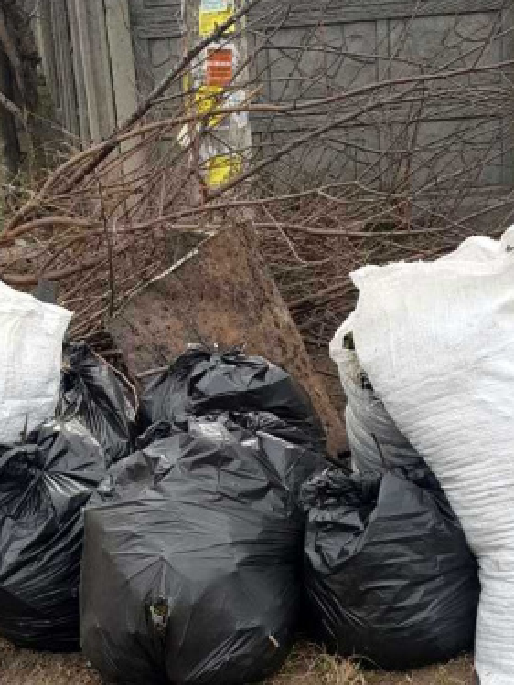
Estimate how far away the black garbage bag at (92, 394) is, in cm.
331.4
